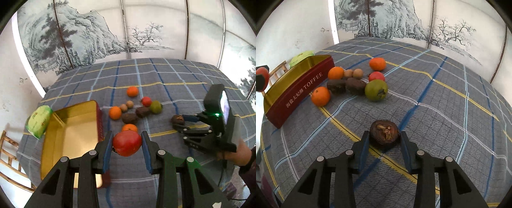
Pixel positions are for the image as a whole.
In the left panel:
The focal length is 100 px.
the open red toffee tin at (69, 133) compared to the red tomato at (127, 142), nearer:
The red tomato
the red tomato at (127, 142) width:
3.2 cm
